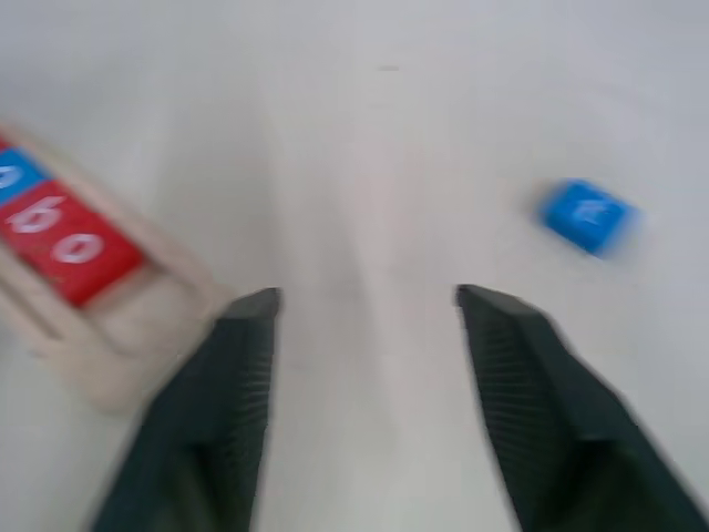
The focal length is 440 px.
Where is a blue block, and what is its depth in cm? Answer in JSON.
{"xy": [582, 213], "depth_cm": 19.1}
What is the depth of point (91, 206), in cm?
18.1
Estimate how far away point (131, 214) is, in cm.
18.7
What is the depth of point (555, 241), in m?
0.198
